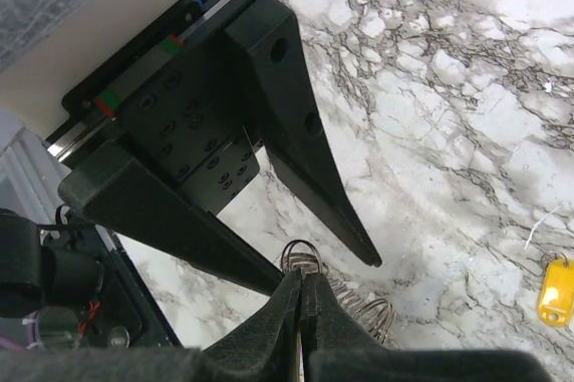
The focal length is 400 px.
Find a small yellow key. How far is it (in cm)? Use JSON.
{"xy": [563, 279], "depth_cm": 27.8}
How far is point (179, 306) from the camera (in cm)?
40.5
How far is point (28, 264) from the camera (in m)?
0.348
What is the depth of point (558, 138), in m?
0.304
